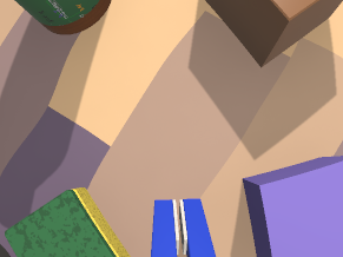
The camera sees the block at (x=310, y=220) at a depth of 11.2 cm.
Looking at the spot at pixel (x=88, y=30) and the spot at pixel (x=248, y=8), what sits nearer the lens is the spot at pixel (x=248, y=8).
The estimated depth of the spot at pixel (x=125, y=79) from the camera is 17.8 cm.
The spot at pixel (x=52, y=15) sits 15.7 cm from the camera.
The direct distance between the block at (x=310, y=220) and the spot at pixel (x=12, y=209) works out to 17.8 cm.
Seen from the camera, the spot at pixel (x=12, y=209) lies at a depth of 17.6 cm.
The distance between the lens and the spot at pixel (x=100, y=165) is 17.3 cm.
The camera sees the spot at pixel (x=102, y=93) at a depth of 17.8 cm.
